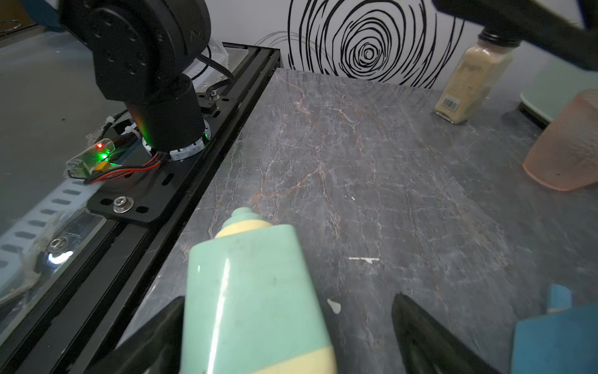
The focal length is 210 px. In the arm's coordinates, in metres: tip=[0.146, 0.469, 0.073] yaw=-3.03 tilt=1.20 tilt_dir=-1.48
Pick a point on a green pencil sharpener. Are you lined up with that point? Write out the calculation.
Green pencil sharpener: pixel (253, 292)
Going straight down, the gripper lands at: (294, 305)
Offset right in the picture: about -0.016 m
Offset up in the picture: about -0.001 m
Picture right, in the arm's axes = (cos(yaw), sin(yaw)) = (cos(-3.03), sin(-3.03)) = (-0.994, -0.111)
Picture up, in the arm's axes = (-sin(yaw), cos(yaw)) = (0.111, -0.994)
Move = offset right * picture right + offset up * picture up = -0.016 * (-0.994, -0.111) + (-0.001) * (0.111, -0.994) = (0.016, 0.003) m
Target = tip + move = (0.146, 0.469) + (0.016, 0.003) = (0.162, 0.472) m
Distance to move = sqrt(0.016^2 + 0.003^2) = 0.016 m
Lined up (within 0.02 m)? 0.016 < 0.02, so yes
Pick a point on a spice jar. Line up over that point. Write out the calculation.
Spice jar: pixel (469, 81)
Going straight down, the gripper lands at: (294, 305)
Offset right in the picture: about 0.227 m
Offset up in the picture: about 0.249 m
Picture right, in the arm's axes = (cos(yaw), sin(yaw)) = (cos(-3.03), sin(-3.03)) = (-0.994, -0.111)
Picture up, in the arm's axes = (-sin(yaw), cos(yaw)) = (0.111, -0.994)
Move = offset right * picture right + offset up * picture up = 0.227 * (-0.994, -0.111) + 0.249 * (0.111, -0.994) = (-0.198, -0.273) m
Target = tip + move = (0.146, 0.469) + (-0.198, -0.273) = (-0.052, 0.196) m
Distance to move = sqrt((-0.198)^2 + (-0.273)^2) = 0.337 m
Lined up to begin with (within 0.02 m)? 0.337 >= 0.02, so no
